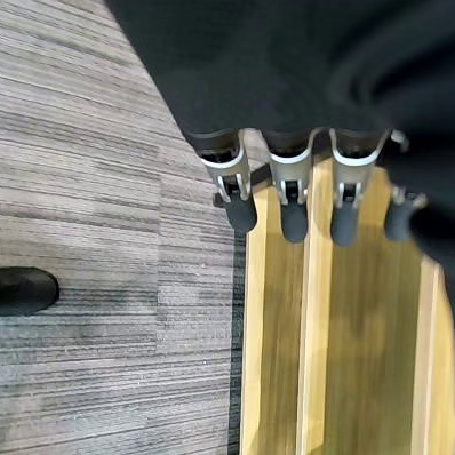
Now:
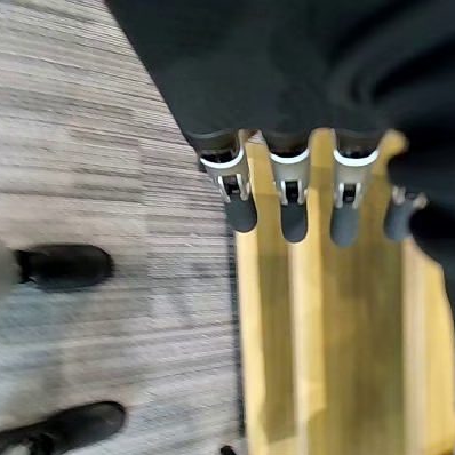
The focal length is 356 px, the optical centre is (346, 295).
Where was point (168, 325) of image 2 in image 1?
[171, 350]
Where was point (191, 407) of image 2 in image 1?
[183, 432]
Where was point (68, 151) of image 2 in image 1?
[93, 182]
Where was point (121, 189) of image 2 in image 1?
[140, 219]
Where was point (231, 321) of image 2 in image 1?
[231, 349]
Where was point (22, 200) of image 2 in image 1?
[44, 225]
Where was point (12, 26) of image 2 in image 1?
[51, 62]
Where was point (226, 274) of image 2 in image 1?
[230, 304]
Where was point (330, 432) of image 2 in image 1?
out of view
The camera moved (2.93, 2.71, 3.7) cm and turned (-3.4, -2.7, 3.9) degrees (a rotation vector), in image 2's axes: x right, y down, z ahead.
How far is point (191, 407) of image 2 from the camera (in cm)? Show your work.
Same point in image 1: (183, 432)
Lens distortion: small
Corrected for the turn = (183, 432) rotated by (3.4, 2.7, -3.9) degrees = (215, 416)
Parallax in x = 215 − 191 = 24 px
Pixels from centre = 215 − 346 = -131 px
Depth = (focal length × move right − pixels from centre × move ahead) / parallax = (356 × 2.93 − (-131) × 3.7) / 24 = (1043.08 − (-484.7)) / 24 = 1527.78 / 24 = 63.7 cm
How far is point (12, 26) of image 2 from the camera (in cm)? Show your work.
Same point in image 1: (51, 62)
Lens distortion: too large to triangulate
Depth ≈ 45.7 cm
